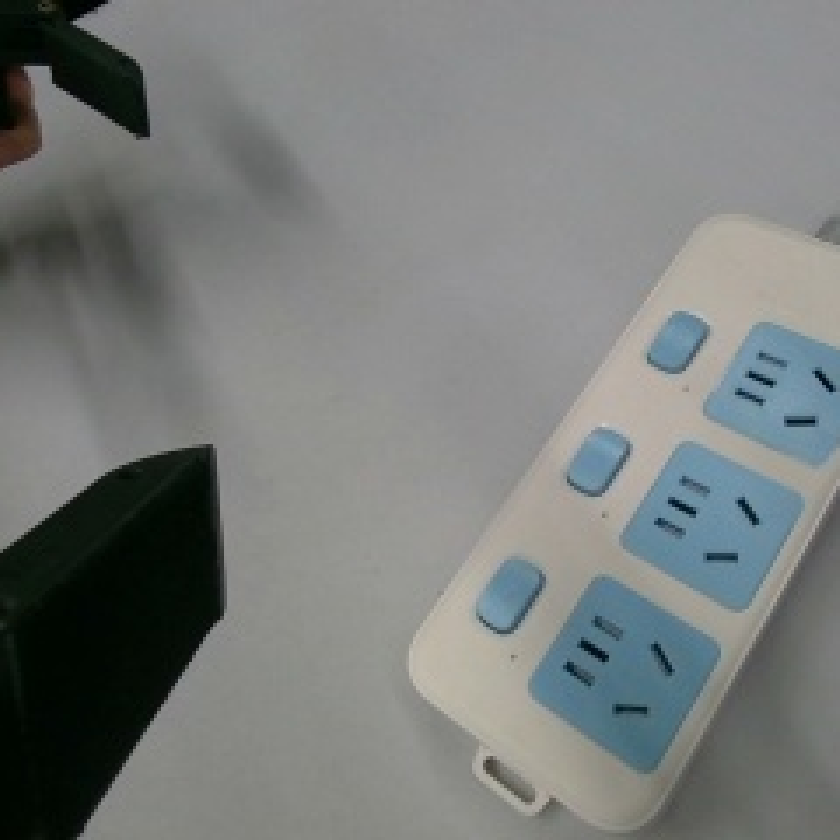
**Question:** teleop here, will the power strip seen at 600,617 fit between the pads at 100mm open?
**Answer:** yep

